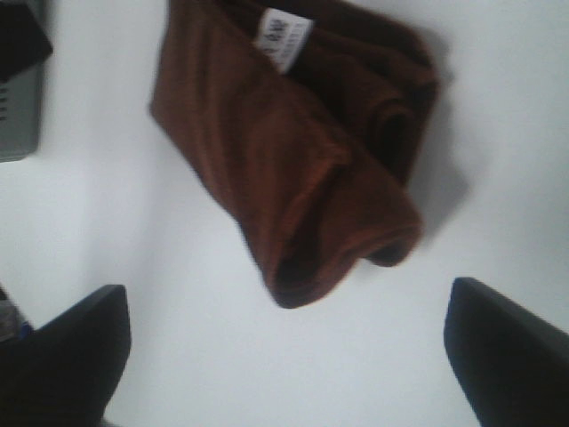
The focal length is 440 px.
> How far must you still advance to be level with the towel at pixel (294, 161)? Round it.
0.06 m
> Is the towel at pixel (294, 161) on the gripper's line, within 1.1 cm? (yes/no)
No
